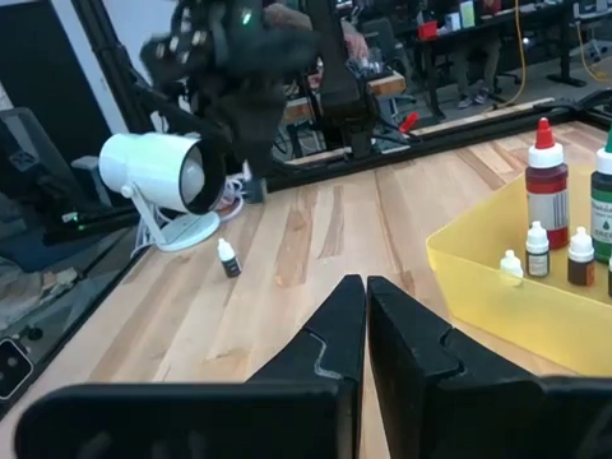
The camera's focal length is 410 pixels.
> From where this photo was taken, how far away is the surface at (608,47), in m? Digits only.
4.418
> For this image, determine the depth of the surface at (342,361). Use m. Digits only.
0.063
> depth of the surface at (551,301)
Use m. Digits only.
0.239
